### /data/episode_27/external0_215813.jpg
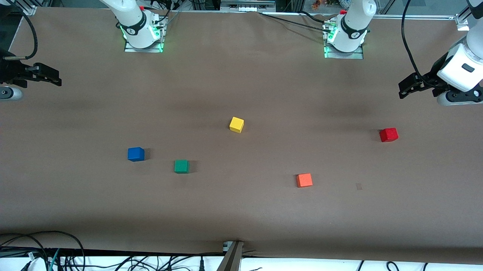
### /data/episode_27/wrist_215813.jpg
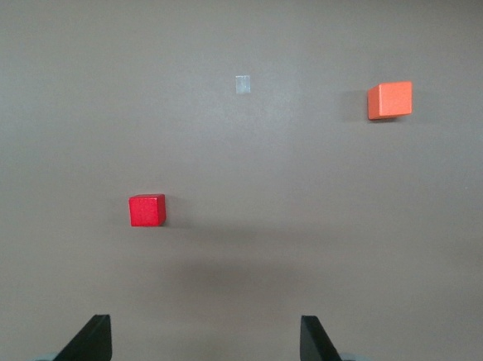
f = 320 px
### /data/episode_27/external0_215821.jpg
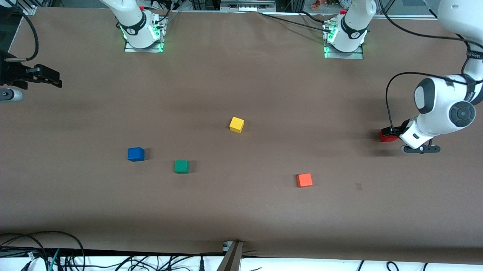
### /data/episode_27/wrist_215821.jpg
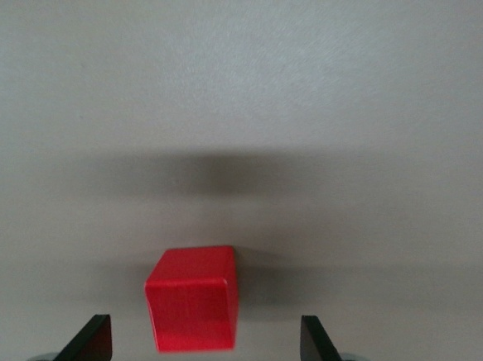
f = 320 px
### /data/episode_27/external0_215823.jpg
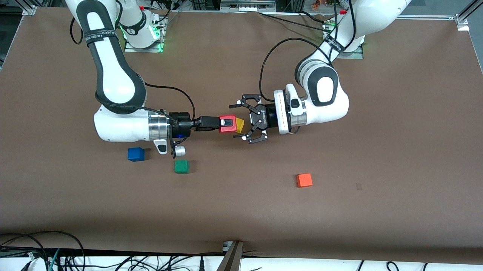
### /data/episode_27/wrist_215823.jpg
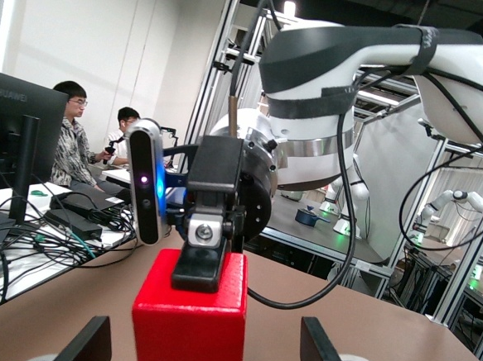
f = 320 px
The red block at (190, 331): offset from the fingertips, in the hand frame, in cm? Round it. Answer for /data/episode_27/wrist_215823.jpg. left by 1 cm, down by 1 cm, forward by 1 cm
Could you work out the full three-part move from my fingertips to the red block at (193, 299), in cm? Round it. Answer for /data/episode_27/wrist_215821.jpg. left by 1 cm, up by 0 cm, forward by 2 cm
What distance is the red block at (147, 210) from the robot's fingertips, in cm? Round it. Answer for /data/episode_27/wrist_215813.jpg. 39 cm
